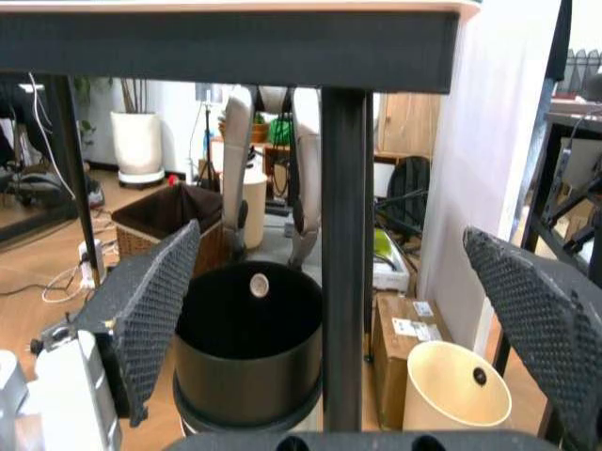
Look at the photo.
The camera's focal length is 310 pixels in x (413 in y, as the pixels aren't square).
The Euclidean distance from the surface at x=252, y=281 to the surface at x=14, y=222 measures 7.3 ft.
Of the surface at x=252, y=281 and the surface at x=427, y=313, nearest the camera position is the surface at x=252, y=281.
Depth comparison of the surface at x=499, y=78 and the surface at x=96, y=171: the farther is the surface at x=96, y=171.
